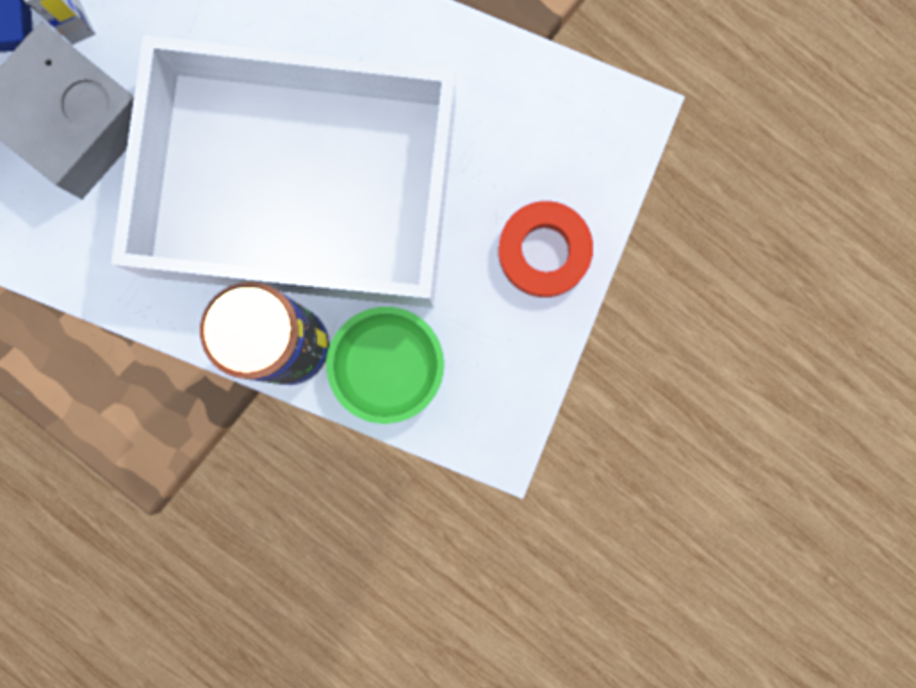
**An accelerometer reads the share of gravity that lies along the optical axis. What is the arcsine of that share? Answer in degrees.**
roughly 86°

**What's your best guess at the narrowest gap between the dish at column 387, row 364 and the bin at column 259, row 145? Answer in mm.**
roughly 4 millimeters

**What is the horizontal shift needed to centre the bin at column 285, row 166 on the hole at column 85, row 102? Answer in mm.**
roughly 135 millimeters

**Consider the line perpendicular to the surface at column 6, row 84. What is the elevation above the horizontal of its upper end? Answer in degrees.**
roughly 90°

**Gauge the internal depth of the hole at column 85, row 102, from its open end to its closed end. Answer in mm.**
roughly 4 millimeters

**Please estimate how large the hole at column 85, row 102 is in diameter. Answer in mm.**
roughly 30 millimeters

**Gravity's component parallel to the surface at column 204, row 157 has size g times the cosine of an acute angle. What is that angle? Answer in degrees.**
roughly 90°

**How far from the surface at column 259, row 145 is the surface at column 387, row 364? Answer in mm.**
roughly 170 millimeters

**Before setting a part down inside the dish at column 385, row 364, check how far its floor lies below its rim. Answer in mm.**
roughly 16 millimeters

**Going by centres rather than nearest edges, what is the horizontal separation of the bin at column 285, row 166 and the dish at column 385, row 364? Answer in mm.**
roughly 134 millimeters

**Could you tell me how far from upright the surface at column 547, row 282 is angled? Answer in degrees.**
roughly 90°

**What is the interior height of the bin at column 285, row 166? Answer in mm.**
roughly 54 millimeters

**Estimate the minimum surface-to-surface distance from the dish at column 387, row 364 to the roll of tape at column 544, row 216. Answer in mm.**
roughly 61 millimeters

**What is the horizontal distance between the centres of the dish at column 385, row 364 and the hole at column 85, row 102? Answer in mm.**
roughly 248 millimeters

